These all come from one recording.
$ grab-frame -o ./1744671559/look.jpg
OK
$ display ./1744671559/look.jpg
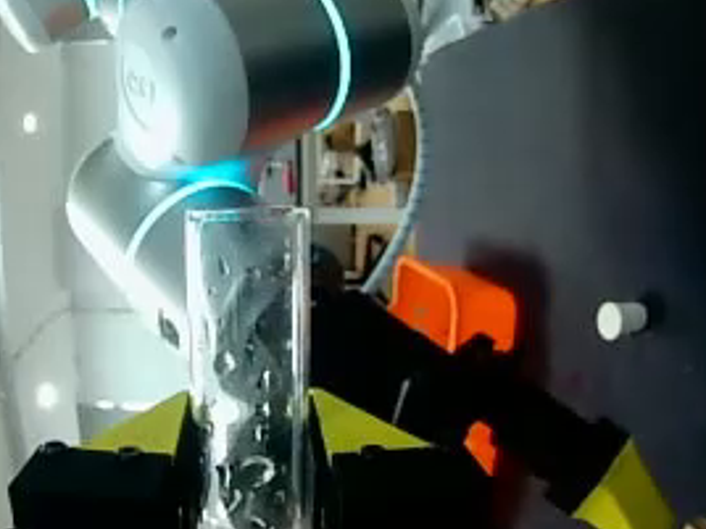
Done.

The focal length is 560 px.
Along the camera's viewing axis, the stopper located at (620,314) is 30.6 centimeters out.
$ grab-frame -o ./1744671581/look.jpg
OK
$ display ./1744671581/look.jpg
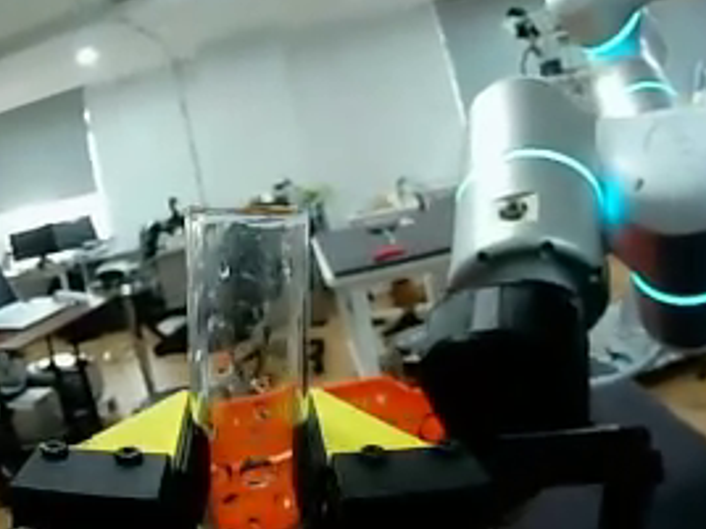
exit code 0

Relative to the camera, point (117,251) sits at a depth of 521.1 centimeters.
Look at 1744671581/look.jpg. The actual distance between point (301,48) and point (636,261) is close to 511.4 centimeters.
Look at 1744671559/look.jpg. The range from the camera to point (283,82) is 25.2 centimeters.
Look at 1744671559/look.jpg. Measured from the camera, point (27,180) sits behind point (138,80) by 355.2 centimeters.
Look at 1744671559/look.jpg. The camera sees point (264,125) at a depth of 26.1 centimeters.
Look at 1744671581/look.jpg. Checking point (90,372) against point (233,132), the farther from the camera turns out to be point (233,132).
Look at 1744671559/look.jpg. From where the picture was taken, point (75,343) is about 505.4 centimeters away.
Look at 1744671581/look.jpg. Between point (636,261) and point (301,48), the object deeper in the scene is point (301,48).
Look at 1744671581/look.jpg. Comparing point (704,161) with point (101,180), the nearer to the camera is point (704,161).
